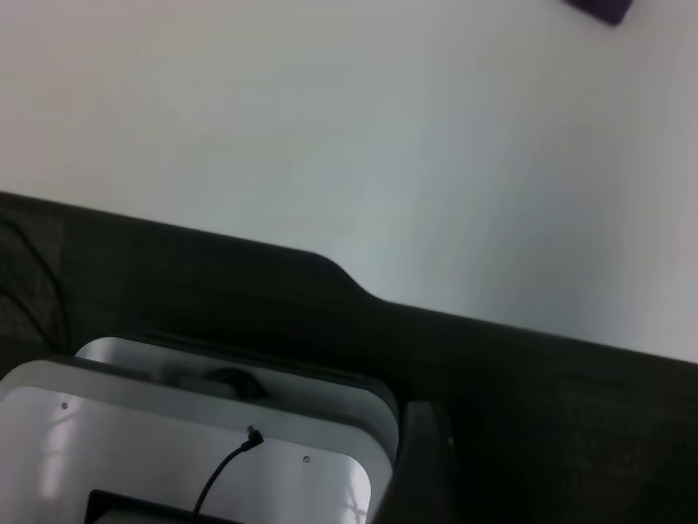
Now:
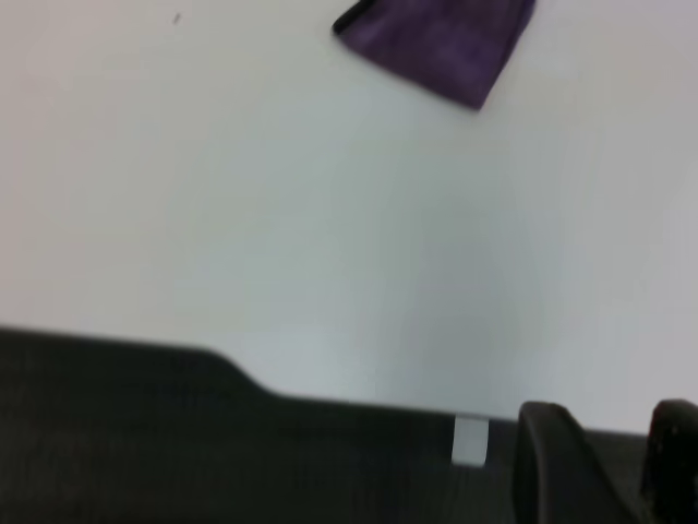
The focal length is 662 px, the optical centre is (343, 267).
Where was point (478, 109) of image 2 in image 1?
[616, 26]
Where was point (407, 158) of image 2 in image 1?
[530, 80]
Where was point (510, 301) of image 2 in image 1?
[616, 241]
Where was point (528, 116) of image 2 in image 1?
[674, 36]
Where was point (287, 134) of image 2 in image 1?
[403, 47]
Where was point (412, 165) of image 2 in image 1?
[535, 88]
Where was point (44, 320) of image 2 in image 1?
[174, 225]
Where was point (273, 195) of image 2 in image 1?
[385, 116]
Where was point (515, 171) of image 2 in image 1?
[647, 101]
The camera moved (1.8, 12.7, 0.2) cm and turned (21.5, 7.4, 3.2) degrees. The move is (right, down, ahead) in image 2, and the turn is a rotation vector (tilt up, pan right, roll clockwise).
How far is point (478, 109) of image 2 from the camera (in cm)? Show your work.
Match in image 1: (616, 26)
Lens distortion: small
Without the rotation = (616, 26) rotated by (-21.5, -7.4, -3.2) degrees = (501, 278)
Parallax in y = 278 - 109 = 169 px
Pixels from centre = 278 - 267 = 11 px
Depth = (focal length × move down - pixels from centre × move ahead) / parallax = (662 × 12.7 - 11 × 0.2) / 169 = (8407.4 - 2.2) / 169 = 8405.2 / 169 = 49.7 cm
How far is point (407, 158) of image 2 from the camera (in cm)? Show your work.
Match in image 1: (530, 80)
Lens distortion: small
Without the rotation = (530, 80) rotated by (-21.5, -7.4, -3.2) degrees = (432, 328)
Parallax in y = 328 - 158 = 170 px
Pixels from centre = 328 - 267 = 61 px
Depth = (focal length × move down - pixels from centre × move ahead) / parallax = (662 × 12.7 - 61 × 0.2) / 170 = (8407.4 - 12.2) / 170 = 8395.2 / 170 = 49.4 cm
